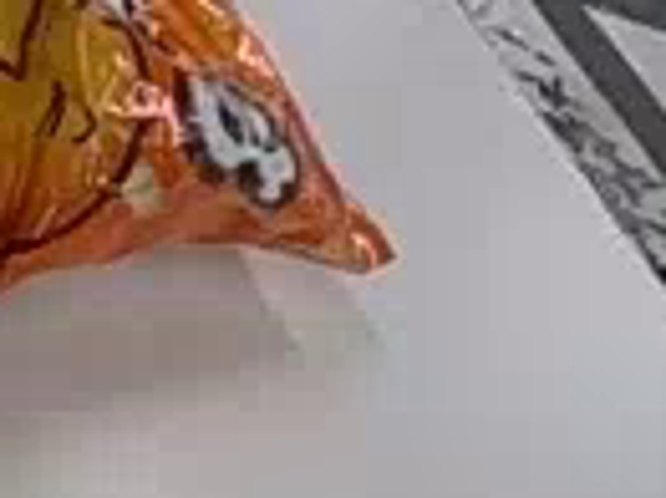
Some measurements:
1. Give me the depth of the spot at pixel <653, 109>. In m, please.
3.174
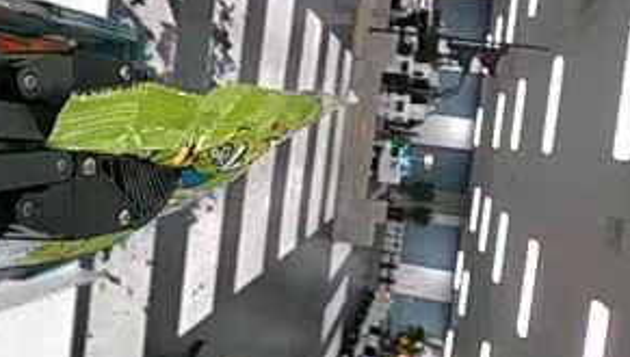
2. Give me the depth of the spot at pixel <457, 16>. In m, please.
13.595
